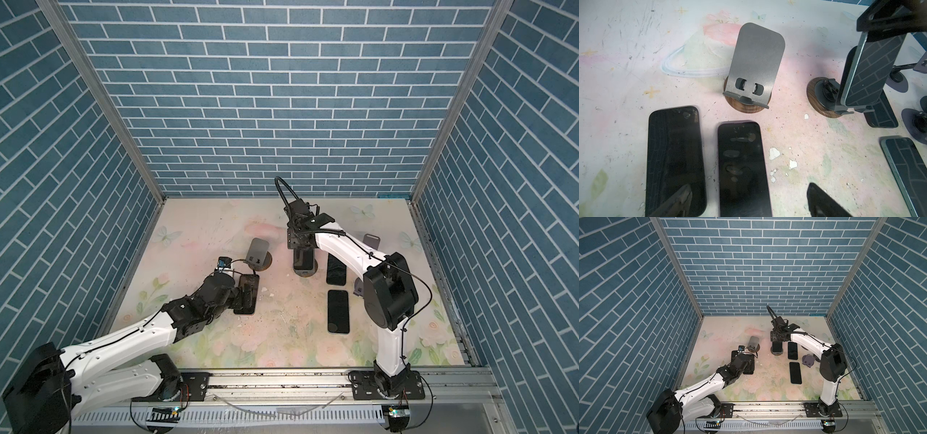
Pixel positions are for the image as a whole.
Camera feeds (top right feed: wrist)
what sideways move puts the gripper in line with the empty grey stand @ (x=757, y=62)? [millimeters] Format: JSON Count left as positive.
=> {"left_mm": -16}
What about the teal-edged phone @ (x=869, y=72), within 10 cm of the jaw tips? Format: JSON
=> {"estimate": false}
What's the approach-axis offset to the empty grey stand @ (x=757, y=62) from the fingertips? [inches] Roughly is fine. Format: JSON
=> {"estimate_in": 5}
